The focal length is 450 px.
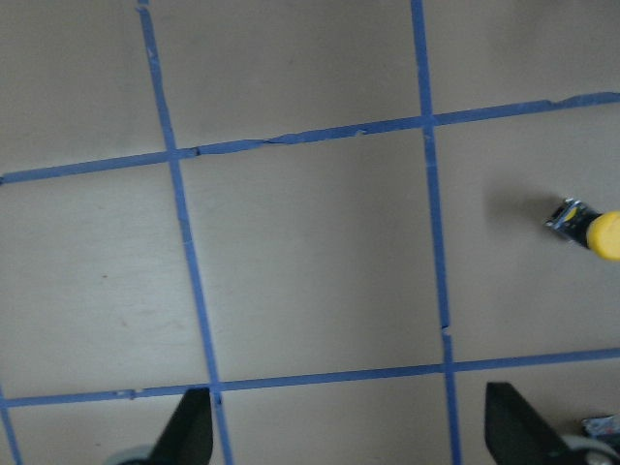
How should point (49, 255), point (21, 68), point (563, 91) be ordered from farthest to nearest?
point (49, 255), point (21, 68), point (563, 91)

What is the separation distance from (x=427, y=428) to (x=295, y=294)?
0.20m

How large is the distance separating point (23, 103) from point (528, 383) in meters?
0.56

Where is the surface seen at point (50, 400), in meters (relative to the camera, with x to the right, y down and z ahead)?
(-0.285, 0.184, 0.490)

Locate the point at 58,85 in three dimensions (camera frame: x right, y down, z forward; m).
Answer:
(-0.239, -0.138, 0.423)

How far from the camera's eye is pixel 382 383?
456mm

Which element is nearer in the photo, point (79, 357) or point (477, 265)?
point (477, 265)

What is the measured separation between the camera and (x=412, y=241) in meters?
0.43

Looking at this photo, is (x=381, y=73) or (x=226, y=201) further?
(x=226, y=201)

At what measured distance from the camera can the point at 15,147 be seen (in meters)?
0.44

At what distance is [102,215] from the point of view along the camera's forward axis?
1.457 feet

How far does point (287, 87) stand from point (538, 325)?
12.85 inches

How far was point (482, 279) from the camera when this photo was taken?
0.43 metres

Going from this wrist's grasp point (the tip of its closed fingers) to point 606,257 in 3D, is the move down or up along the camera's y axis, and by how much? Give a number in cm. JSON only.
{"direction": "up", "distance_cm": 3.9}

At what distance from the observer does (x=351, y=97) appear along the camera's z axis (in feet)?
1.33

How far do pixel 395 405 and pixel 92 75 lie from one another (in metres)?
0.44

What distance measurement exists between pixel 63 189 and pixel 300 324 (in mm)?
269

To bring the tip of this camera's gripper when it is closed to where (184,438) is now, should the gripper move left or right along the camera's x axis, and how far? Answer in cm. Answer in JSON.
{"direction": "left", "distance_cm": 4.5}

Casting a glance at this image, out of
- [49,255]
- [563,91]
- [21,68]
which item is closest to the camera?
[563,91]

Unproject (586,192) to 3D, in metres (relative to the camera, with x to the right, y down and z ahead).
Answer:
(0.247, -0.036, 0.405)

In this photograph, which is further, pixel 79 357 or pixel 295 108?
pixel 79 357

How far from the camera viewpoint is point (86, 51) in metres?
0.41

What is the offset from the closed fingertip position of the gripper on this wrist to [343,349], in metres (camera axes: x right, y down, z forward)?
(0.020, 0.059, 0.292)

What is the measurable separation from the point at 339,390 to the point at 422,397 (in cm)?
8.4

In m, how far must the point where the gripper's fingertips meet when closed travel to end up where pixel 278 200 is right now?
0.28

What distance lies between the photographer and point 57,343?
1.560ft

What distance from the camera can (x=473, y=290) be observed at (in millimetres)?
430
